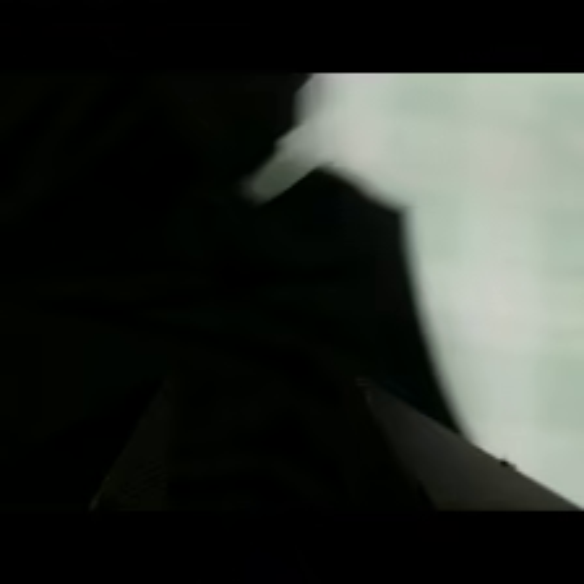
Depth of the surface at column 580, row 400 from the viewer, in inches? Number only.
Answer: 12.1
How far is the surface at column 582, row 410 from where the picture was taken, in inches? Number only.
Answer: 12.0
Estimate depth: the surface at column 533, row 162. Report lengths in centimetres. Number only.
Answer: 30.0
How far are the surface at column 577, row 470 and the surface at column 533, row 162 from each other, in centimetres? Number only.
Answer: 15.1
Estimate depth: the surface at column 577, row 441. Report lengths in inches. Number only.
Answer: 12.0
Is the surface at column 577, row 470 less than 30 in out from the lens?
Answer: Yes.
